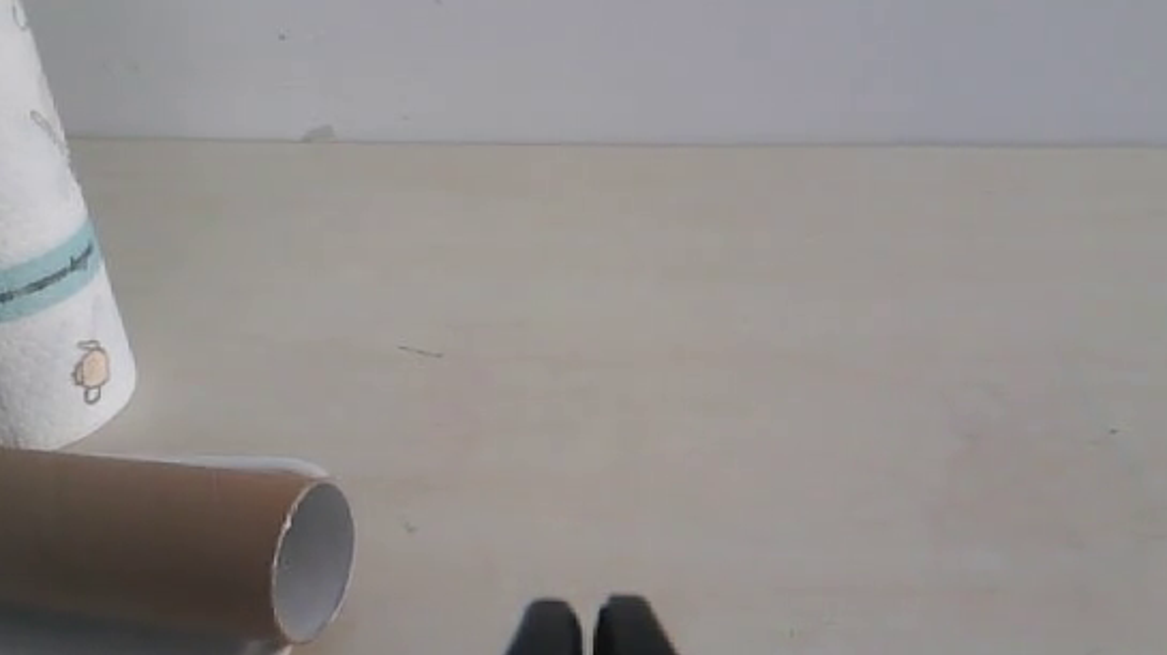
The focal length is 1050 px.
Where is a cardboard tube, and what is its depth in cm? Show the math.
Pixel: (240, 553)
Endpoints: (123, 617), (137, 462)
Apparent size = √((137 - 123)² + (617 - 462)²) = 156 px
Actual size ≈ 4.7 cm
Depth = focal length × actual size / apparent size = 1050 × 4.7 / 156 = 31.6 cm
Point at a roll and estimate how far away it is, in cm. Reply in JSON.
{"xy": [22, 345], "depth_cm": 39.7}
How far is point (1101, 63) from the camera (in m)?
0.606
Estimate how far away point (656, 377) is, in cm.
45.8
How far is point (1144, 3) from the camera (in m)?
0.583
